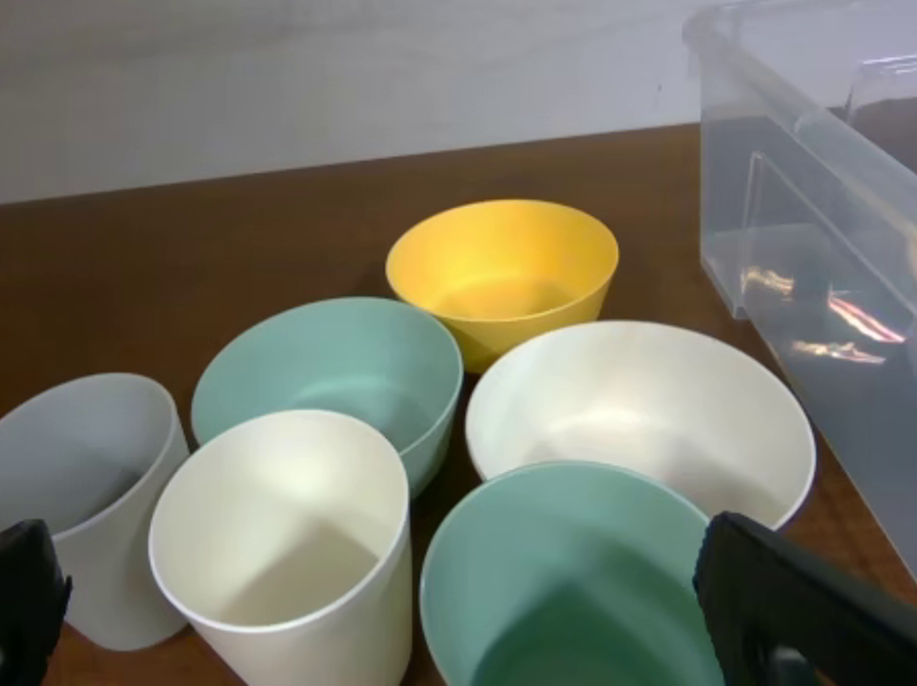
### Would nudging the teal cup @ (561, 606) a little to the left in the camera's view make the gap between the teal cup and the gripper larger or smaller?
Smaller.

### After a quarter turn to the right, which edge would the white bowl @ (635, 396) be closer to, the top or bottom?
Bottom.

### Which side of the gripper, right or left, faces toward the teal cup in the camera image?
Right.

